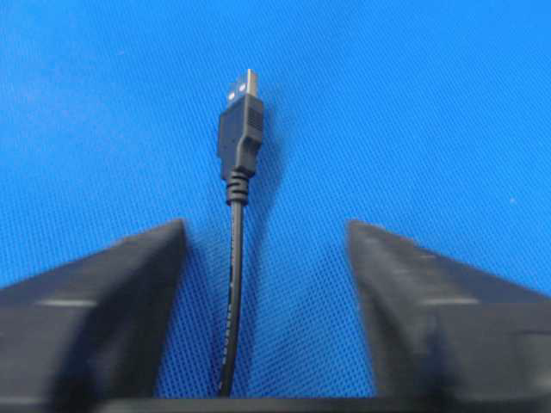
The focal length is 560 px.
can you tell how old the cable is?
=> No, the photo doesn't show how old it is.
Report the depth value at the spot at pixel x=469, y=192. I need it in inches.
=> approx. 6.4 in
i need the depth for the blue table cover near x=413, y=103
I need it in inches.
=> approx. 6.9 in
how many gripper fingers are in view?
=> Two
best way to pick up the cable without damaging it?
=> Grip it by the black plastic housing rather than by the thin cord or the metal tip.
